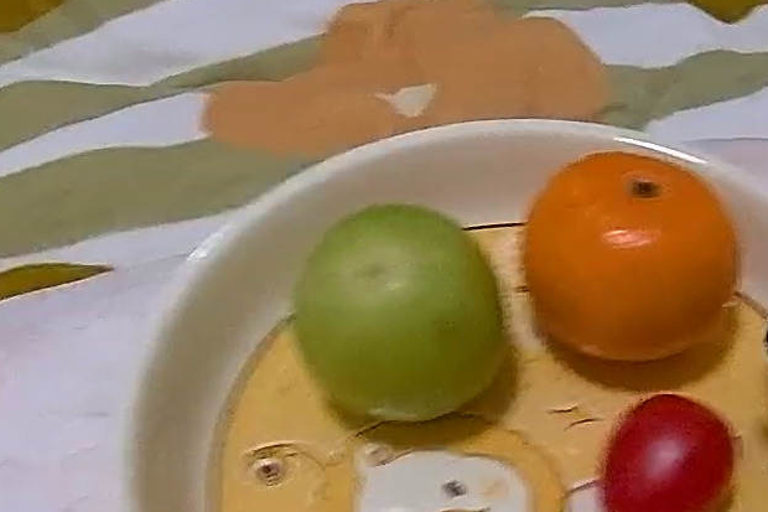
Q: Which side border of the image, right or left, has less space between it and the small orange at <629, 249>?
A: Right.
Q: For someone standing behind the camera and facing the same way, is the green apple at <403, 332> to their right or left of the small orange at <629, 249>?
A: Left.
